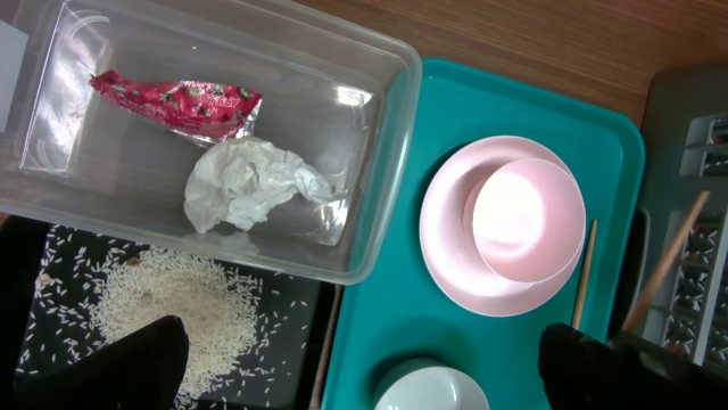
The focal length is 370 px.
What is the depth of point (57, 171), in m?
0.32
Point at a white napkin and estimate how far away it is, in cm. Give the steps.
Position in the image: (248, 175)
Opposite edges: (185, 204), (302, 161)
Size in the image = √((302 - 185)² + (204 - 161)²) = 125 px
True size ≈ 10.3 cm
Distance = focal length × true size / size in the image = 370 × 10.3 / 125 = 30.5 cm
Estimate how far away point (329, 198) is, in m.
0.35
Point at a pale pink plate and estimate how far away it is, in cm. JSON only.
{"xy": [494, 296], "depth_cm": 39.0}
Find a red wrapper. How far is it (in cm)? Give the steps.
Position in the image: (206, 109)
Opposite edges: (171, 129), (176, 81)
Size in the image = √((176 - 171)² + (129 - 81)²) = 48 px
True size ≈ 4.1 cm
Distance = focal length × true size / size in the image = 370 × 4.1 / 48 = 31.6 cm
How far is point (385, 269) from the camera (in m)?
0.38
